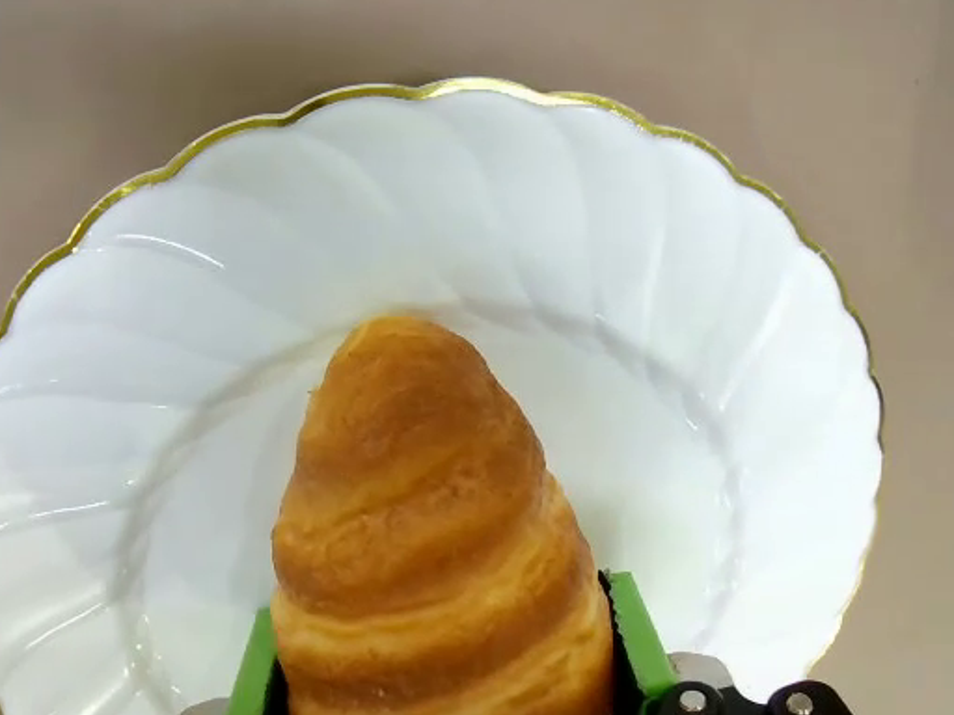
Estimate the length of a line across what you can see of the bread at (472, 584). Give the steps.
Physical size ≈ 5.8 cm
Edges: (274, 584), (600, 584)
Size in the image = 600 - 274 = 326 px
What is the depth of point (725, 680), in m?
0.100
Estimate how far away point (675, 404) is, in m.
0.129
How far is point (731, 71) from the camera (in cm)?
10.8
